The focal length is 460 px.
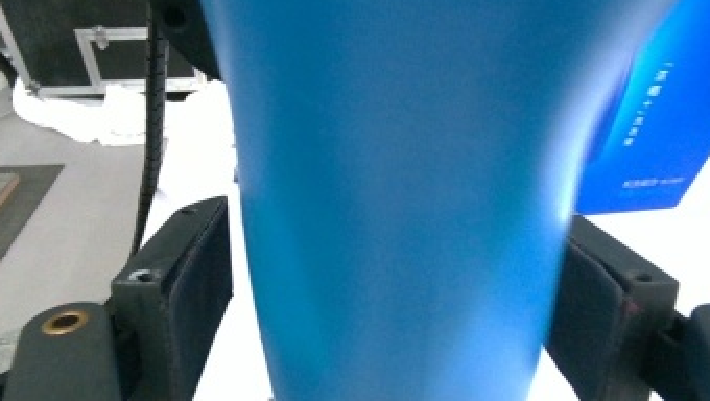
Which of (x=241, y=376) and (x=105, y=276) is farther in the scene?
(x=105, y=276)

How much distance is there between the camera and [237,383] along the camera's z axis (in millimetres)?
221

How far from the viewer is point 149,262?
0.294ft

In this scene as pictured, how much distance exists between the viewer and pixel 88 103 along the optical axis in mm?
1622

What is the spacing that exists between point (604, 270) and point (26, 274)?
134.9 centimetres

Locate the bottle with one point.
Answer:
[395, 211]

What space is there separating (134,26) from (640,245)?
1655mm

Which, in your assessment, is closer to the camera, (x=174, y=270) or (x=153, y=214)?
(x=174, y=270)

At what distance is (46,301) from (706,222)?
1.24 meters

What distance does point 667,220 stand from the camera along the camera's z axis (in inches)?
13.36

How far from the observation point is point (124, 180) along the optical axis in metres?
1.43

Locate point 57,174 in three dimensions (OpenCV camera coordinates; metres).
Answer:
(-0.983, -0.086, 1.432)

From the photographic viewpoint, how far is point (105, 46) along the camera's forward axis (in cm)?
154.7

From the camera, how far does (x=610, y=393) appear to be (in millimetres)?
93

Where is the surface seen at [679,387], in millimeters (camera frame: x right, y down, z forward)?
(57, 33, 84)

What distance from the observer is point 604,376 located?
9.3cm

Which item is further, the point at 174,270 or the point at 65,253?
the point at 65,253

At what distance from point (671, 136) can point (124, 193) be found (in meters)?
1.42
